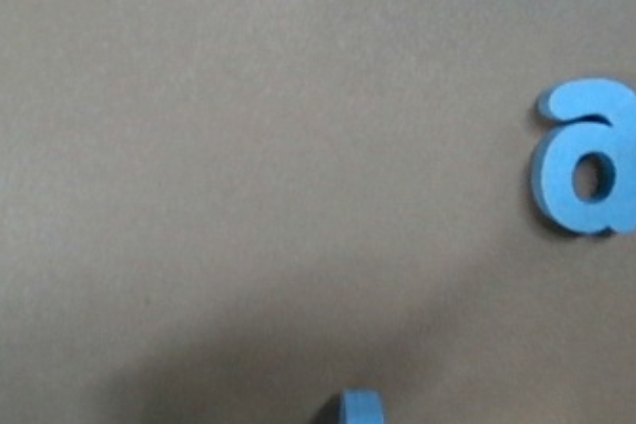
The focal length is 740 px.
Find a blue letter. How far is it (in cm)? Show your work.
Location: (598, 113)
Edges: (584, 233), (598, 78)
Size in the image = √((598 − 584)² + (233 − 78)²) = 156 px
Real size ≈ 3.4 cm
Distance = focal length × real size / size in the image = 740 × 3.4 / 156 = 16.1 cm
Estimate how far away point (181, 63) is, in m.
0.158
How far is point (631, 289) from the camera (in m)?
0.171
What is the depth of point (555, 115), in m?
0.158
